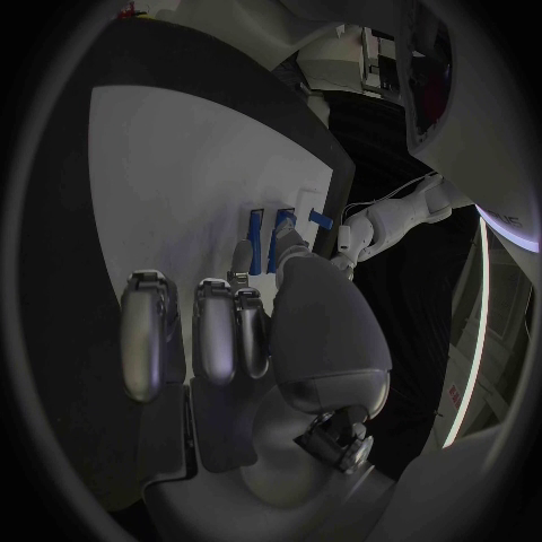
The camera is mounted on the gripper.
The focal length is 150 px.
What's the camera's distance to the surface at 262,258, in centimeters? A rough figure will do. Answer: 18 cm
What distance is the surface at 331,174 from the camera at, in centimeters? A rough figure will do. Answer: 30 cm
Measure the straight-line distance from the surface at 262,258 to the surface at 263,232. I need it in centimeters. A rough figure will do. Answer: 3 cm
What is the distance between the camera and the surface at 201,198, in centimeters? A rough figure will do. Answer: 10 cm
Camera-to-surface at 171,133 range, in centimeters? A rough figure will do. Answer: 7 cm
